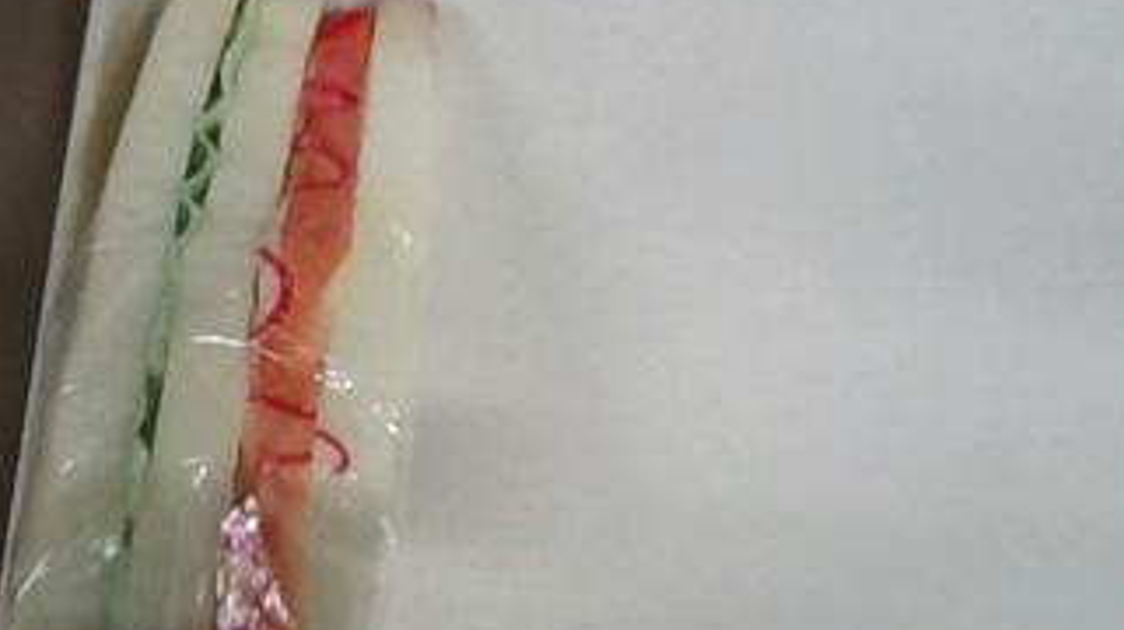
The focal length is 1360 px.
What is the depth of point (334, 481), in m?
0.188
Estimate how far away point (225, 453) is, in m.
0.185
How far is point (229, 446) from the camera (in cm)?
18.5
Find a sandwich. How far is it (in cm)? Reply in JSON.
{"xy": [232, 425], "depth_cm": 18.7}
